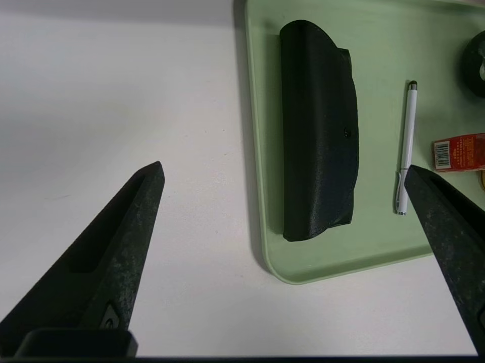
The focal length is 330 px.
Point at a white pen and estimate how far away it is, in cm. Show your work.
Pixel: (412, 94)
Endpoints: (400, 214), (412, 80)
Span in pixels = sqrt((412 - 400)^2 + (214 - 80)^2) = 135 px
Actual span ≈ 13.8 cm
Distance from the camera = focal length * actual span / span in pixels = 330 * 13.8 / 135 = 33.7 cm
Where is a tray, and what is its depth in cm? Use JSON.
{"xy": [405, 37], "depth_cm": 33.6}
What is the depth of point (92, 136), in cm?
23.7
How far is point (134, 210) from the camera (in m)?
0.093
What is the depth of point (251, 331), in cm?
28.1
